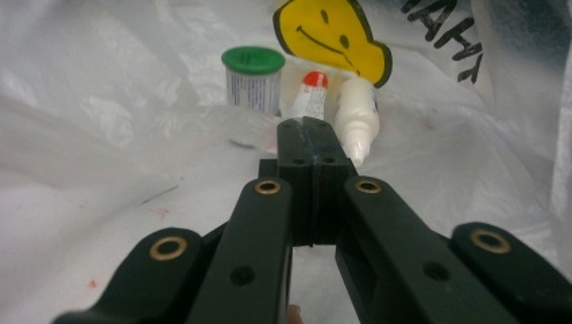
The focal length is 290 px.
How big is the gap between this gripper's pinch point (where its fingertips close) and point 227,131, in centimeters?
10.3

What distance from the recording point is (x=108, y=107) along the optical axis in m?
0.208

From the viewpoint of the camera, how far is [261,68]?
198 millimetres

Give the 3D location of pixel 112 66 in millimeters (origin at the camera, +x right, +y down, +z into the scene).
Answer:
(-147, -81, 246)

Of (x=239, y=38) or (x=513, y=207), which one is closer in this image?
(x=513, y=207)

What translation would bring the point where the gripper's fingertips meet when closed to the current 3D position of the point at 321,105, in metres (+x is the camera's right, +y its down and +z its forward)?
(0.021, -0.037, 0.107)

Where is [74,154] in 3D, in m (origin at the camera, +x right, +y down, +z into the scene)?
(-0.125, -0.005, 0.172)

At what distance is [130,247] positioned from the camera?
5.40 inches

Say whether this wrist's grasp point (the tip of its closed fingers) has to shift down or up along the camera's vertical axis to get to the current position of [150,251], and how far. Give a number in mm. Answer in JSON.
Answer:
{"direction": "down", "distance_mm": 23}

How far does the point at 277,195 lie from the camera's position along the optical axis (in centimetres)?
7.7

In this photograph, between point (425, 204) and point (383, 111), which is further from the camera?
point (383, 111)

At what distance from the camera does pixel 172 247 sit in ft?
0.198

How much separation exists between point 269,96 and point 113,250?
13.6 centimetres

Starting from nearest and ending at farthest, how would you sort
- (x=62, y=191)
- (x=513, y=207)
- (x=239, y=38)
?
(x=62, y=191)
(x=513, y=207)
(x=239, y=38)

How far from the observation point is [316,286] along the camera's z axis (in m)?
0.132

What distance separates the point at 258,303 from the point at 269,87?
7.05 inches

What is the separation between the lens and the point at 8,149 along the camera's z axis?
170mm

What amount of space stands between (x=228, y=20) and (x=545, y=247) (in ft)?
1.053

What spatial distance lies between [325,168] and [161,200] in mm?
105

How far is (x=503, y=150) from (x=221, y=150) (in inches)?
8.22

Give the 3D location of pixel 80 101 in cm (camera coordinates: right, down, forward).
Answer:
(-14.9, -4.4, 21.0)

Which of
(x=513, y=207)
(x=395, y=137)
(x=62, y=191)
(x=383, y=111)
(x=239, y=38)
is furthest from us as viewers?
(x=239, y=38)

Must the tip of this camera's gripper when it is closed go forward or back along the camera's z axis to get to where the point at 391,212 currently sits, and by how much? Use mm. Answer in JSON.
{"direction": "back", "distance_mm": 39}

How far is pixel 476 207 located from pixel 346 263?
0.139 meters

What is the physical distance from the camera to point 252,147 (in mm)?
192

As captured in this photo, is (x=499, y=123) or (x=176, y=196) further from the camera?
(x=499, y=123)

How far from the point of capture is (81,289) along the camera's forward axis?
0.122 meters
